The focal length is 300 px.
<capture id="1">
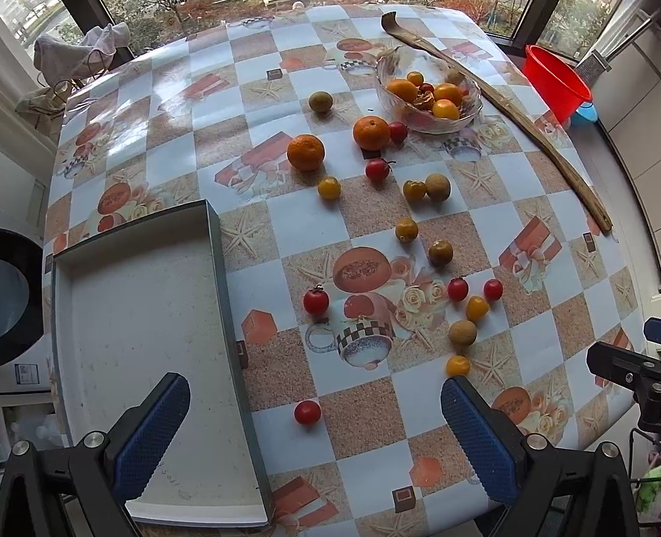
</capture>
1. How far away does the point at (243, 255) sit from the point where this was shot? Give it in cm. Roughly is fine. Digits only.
27
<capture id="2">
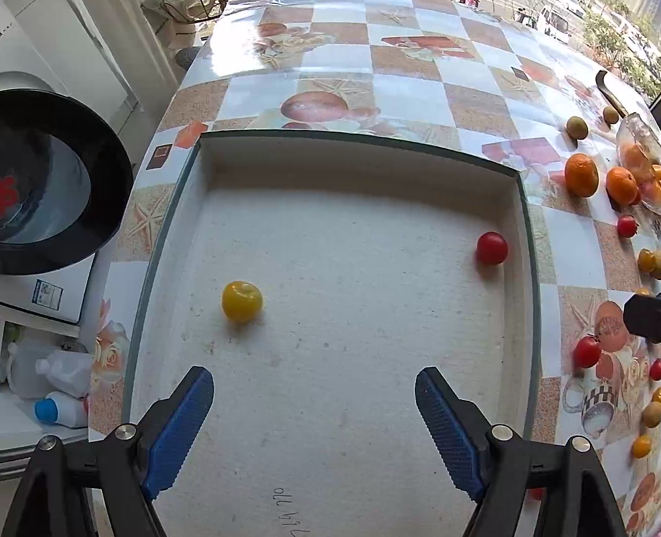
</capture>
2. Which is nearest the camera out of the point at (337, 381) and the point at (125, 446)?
point at (125, 446)
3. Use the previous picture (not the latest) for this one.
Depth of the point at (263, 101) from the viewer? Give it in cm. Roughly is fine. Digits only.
32
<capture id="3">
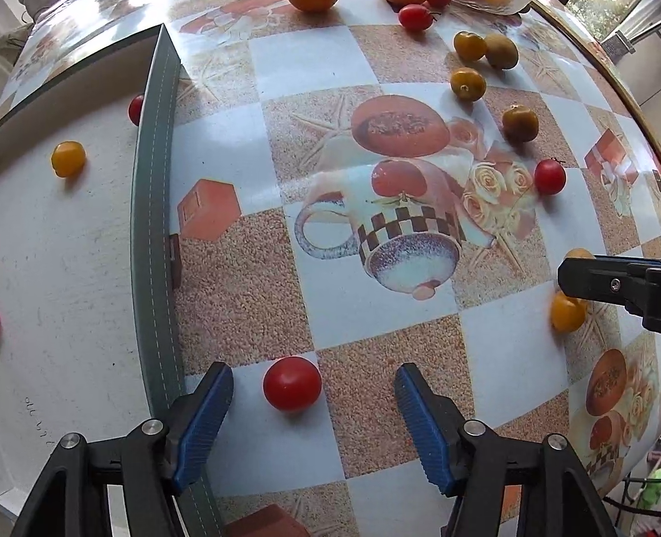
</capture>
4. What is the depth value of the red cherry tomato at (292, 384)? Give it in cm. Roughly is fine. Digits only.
10
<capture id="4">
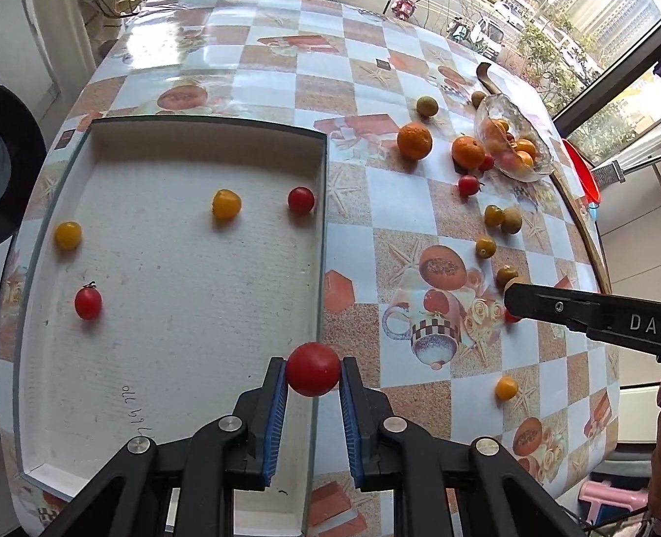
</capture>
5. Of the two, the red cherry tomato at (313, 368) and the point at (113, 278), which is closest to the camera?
red cherry tomato at (313, 368)
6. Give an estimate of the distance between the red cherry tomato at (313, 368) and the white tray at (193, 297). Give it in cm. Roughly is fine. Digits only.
12
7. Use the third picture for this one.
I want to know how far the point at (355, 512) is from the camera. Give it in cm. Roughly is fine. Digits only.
11
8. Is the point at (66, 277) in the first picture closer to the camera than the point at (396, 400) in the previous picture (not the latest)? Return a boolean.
false
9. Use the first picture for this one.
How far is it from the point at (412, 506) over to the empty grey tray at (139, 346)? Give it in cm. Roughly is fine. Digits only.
30
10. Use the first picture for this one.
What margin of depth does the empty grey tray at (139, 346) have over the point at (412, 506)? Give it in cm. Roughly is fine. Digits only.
4
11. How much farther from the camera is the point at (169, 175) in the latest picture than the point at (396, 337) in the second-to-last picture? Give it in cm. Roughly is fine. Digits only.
9
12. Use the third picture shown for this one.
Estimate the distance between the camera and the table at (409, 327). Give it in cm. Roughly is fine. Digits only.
12
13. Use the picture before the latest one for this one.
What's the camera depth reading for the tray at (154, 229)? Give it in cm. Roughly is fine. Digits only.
11
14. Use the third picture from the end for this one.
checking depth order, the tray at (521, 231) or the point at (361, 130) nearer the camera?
tray at (521, 231)
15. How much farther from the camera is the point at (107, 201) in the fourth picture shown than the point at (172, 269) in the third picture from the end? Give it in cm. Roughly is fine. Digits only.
3
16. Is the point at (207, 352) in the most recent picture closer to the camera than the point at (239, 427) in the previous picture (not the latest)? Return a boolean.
false
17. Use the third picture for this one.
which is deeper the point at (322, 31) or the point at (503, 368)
point at (322, 31)
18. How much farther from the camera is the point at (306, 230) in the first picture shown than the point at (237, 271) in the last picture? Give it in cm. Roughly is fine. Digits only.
8
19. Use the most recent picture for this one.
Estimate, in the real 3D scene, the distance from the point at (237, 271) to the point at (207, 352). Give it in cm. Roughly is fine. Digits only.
6
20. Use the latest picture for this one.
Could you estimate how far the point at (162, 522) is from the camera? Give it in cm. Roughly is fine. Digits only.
5
